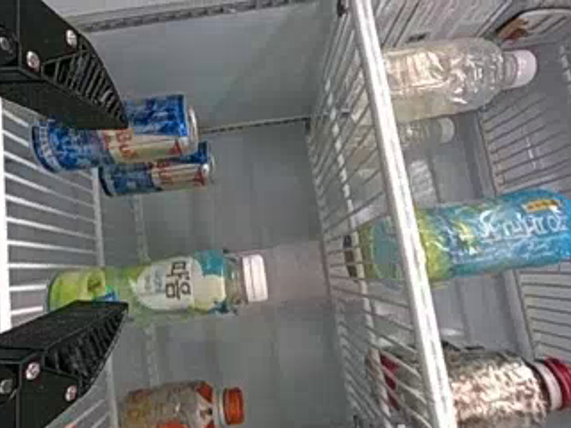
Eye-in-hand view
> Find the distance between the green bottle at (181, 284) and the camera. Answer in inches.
12.1
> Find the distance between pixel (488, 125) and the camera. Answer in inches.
24.6
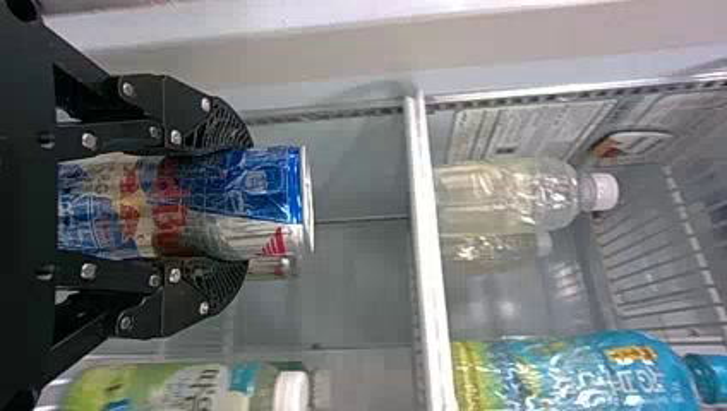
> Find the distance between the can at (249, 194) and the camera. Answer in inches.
5.7
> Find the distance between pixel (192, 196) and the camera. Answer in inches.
5.8
